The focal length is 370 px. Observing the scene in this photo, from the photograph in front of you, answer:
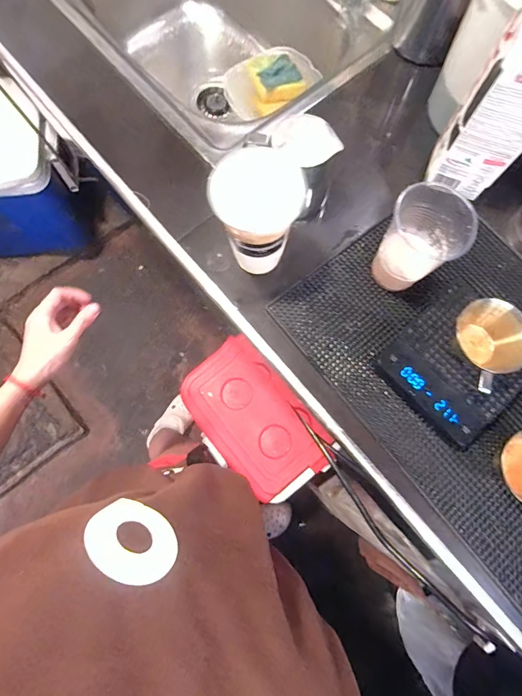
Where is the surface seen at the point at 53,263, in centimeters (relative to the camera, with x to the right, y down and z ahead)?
(-78.3, -32.0, 137.5)

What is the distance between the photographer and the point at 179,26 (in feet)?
2.57

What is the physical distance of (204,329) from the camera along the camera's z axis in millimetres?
1368

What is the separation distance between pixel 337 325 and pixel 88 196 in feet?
3.85

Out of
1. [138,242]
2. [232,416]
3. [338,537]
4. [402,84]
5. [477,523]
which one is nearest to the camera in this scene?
[477,523]

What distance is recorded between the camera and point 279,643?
20.4 cm

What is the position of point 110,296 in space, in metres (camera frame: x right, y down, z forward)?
(-0.572, -0.197, 1.389)

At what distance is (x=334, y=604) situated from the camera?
1117mm

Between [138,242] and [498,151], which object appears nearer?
[498,151]

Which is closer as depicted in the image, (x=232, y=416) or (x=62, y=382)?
(x=232, y=416)

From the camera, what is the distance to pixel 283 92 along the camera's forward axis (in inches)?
25.00

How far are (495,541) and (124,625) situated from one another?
383mm

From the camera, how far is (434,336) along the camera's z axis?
1.335 feet

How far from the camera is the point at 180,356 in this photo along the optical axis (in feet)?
4.42

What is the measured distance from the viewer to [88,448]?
4.028 ft

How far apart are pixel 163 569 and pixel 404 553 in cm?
39.8

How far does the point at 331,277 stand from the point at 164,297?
1.07 meters

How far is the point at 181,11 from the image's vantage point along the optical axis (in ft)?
2.51

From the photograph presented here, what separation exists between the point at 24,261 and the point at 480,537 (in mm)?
1541

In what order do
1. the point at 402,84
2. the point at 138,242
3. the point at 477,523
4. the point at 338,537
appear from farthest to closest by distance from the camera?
1. the point at 138,242
2. the point at 338,537
3. the point at 402,84
4. the point at 477,523

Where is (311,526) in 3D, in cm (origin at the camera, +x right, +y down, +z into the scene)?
(16.7, 59.6, 122.3)

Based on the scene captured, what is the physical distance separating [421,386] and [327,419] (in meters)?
0.11
